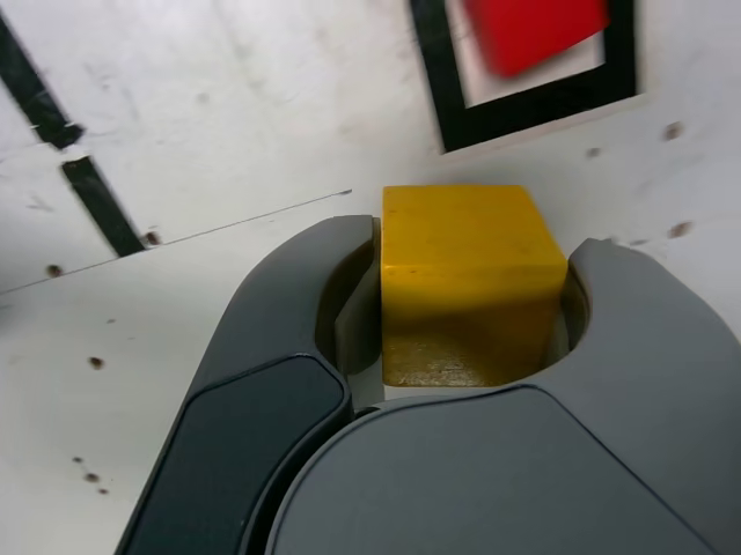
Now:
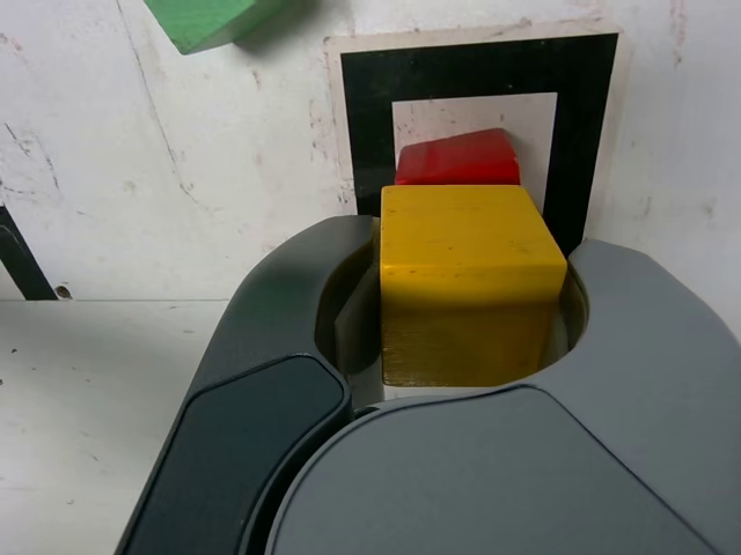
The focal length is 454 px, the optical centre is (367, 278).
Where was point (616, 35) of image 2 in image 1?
out of view
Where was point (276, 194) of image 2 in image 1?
[340, 68]
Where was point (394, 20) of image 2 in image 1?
out of view
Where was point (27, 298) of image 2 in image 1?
[116, 255]
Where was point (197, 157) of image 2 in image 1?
[262, 49]
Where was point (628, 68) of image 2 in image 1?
out of view
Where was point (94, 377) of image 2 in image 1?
[188, 332]
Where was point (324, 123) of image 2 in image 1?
out of view
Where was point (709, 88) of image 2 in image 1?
out of view
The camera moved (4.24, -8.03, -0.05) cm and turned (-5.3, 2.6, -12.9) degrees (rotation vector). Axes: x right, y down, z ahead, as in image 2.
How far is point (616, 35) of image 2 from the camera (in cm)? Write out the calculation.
Same point in image 1: out of view, so can't triangulate
Depth ~ 15.3 cm
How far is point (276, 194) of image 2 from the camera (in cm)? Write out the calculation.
Same point in image 1: (340, 68)
Lens distortion: small
Corrected for the turn = (340, 68) rotated by (5.3, -2.6, 12.9) degrees = (373, 11)
Shift in y = 11 - 194 = -183 px
Pixels from centre = 11 - 278 = -267 px
Depth = (focal length * move down - pixels from centre * move ahead) / shift = (454 * (-8.03) - (-267) * (-0.05)) / (-183) = (-3645.62 - 13.35) / (-183) = -3658.97 / (-183) = 20.0 cm
